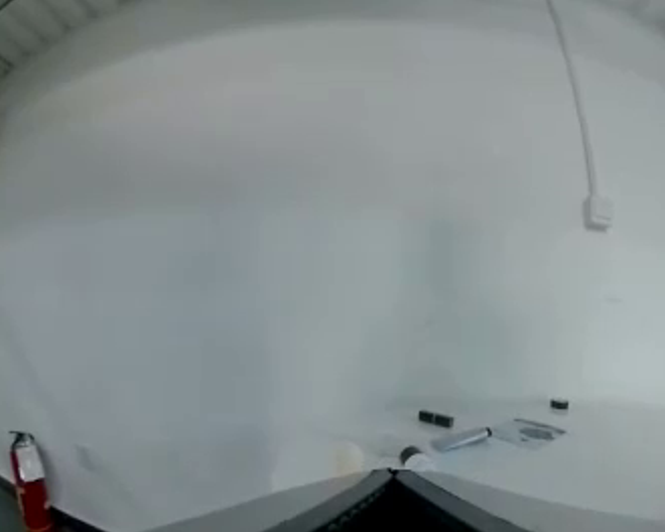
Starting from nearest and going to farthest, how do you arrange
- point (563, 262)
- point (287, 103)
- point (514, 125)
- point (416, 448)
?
1. point (416, 448)
2. point (563, 262)
3. point (514, 125)
4. point (287, 103)

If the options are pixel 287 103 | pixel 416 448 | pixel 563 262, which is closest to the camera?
pixel 416 448

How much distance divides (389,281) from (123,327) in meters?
0.86

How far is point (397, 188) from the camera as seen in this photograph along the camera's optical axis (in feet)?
2.75

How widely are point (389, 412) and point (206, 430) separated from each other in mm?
555

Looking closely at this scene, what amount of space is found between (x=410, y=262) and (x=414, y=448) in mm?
520

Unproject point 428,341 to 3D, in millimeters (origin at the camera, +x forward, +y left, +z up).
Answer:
(747, -248, -196)

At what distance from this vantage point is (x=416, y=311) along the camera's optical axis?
0.77 meters

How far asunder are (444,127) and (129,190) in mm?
1042

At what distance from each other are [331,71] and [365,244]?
0.60 meters

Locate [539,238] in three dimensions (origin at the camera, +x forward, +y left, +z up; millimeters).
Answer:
(743, -577, 96)

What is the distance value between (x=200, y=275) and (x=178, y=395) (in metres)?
0.37

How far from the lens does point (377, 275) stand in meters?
0.80

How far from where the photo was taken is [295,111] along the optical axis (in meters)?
0.94

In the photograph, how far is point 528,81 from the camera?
0.84 metres

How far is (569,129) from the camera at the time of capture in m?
0.79

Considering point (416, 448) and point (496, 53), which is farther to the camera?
point (496, 53)

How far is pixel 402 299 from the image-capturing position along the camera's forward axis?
2.560ft

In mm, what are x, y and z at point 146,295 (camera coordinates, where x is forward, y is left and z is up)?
(918, 591, -76)

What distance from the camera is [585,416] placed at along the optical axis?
19.90 inches

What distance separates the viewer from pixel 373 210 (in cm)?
83.8

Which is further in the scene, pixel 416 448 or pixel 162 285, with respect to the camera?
pixel 162 285

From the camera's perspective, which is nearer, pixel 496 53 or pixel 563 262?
pixel 563 262
